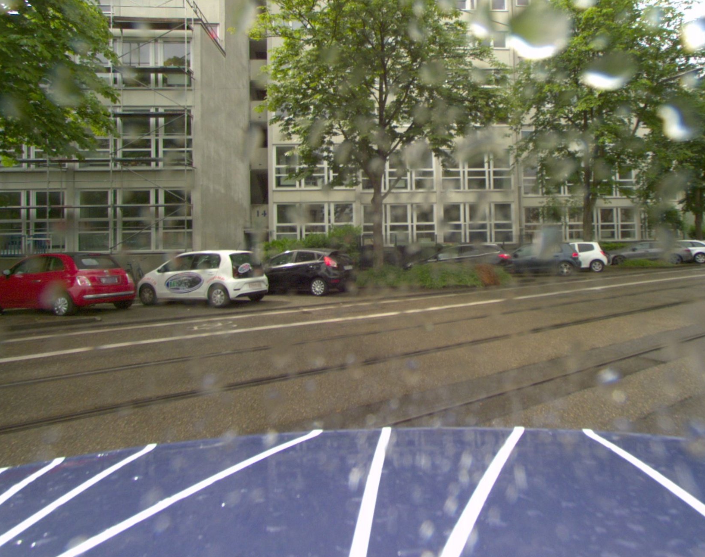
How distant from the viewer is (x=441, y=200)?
85.8 feet

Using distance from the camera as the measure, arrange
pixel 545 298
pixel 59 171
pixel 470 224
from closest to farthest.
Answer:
1. pixel 545 298
2. pixel 59 171
3. pixel 470 224

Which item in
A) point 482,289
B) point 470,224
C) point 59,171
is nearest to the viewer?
point 482,289

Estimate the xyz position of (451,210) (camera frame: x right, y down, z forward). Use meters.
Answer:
(8.03, -5.51, 30.58)

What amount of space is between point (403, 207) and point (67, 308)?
2072 centimetres

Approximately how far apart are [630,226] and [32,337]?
39182 millimetres

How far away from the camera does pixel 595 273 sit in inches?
690

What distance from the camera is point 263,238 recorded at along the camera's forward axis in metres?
26.0

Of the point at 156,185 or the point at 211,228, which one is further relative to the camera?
the point at 211,228

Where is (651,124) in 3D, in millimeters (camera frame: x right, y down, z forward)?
(14549, -7396, 17104)

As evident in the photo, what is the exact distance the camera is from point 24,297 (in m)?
9.78

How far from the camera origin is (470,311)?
30.3 ft

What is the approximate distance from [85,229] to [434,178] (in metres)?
19.7

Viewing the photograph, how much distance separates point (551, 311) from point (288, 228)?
2207 centimetres

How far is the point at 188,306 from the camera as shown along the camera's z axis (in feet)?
39.3

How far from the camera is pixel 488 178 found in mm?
25964

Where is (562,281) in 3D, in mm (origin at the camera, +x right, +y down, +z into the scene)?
(8264, 135, 14867)

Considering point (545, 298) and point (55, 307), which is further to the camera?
point (545, 298)

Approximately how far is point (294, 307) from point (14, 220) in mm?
19955

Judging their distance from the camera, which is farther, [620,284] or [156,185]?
[156,185]

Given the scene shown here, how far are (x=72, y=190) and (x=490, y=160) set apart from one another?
23.6 meters

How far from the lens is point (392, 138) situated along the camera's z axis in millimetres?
13997

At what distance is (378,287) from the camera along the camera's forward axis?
1416cm
